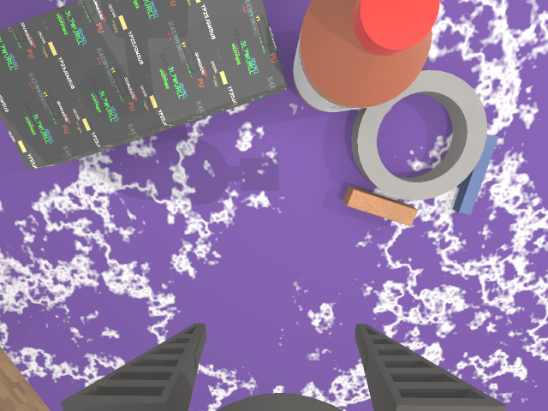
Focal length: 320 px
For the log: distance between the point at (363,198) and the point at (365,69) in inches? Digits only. 6.1
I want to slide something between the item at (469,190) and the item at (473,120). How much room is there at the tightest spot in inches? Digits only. 0.2
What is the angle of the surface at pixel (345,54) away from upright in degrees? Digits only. 33
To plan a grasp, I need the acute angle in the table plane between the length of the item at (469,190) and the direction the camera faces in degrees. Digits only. 6
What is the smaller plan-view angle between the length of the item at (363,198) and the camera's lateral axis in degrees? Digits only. 18
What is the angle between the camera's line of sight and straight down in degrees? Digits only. 15
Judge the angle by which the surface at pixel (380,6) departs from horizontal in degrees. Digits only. 0
